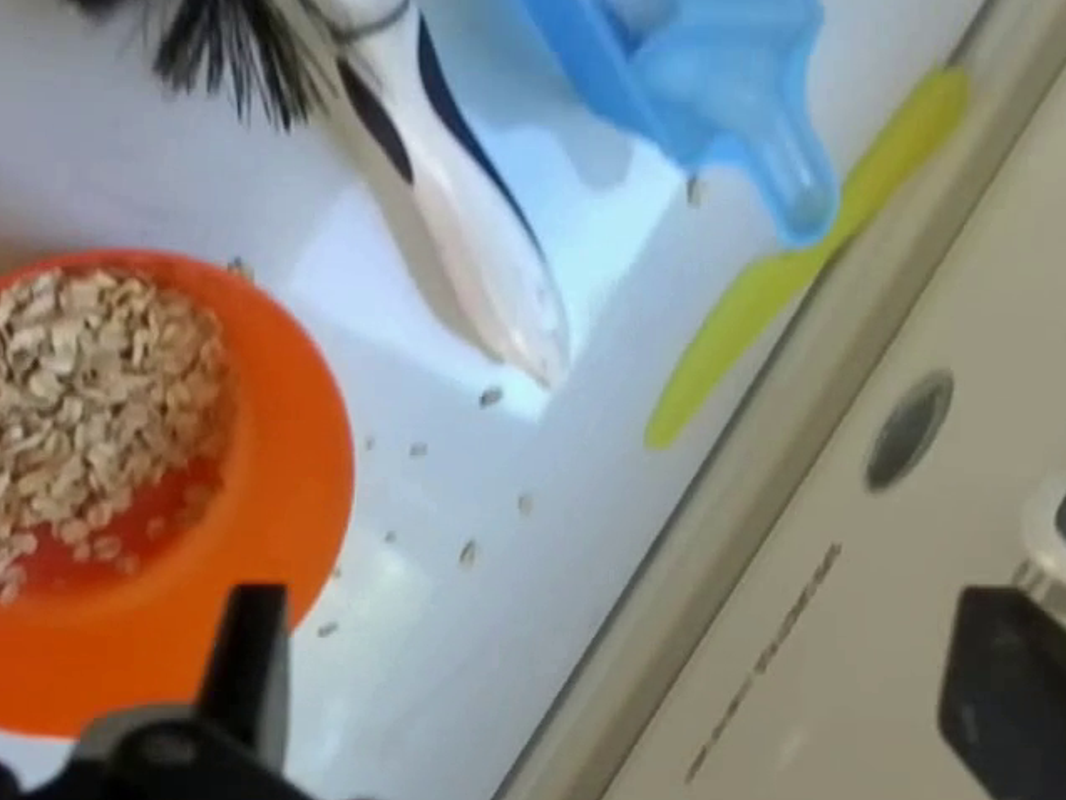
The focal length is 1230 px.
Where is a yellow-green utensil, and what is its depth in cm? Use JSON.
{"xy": [794, 273], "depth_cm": 44.2}
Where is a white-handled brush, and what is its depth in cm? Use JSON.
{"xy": [459, 206], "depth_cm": 33.3}
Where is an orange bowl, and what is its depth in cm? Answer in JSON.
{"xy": [241, 558], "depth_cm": 34.7}
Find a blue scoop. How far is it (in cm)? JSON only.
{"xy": [693, 22], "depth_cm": 33.0}
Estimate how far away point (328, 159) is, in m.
0.340
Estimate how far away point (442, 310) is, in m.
0.371
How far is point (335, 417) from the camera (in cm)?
31.7
